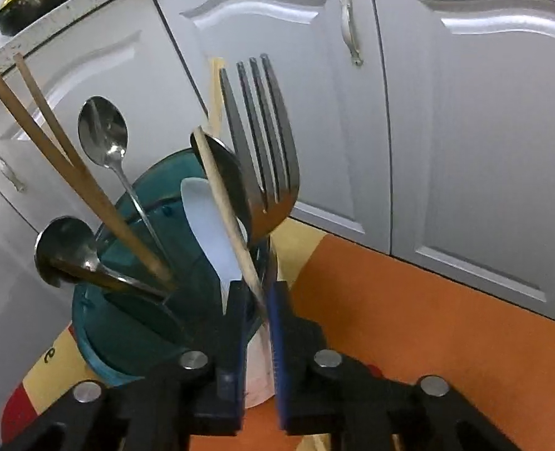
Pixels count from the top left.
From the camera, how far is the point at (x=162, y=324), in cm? 19.4 centimetres
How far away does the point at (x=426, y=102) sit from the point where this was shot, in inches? 16.9 inches
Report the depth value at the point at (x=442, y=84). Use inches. 15.4 inches
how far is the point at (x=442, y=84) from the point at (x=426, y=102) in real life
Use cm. 4.3 centimetres
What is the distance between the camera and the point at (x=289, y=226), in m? 0.320 metres
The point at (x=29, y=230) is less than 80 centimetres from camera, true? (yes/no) yes
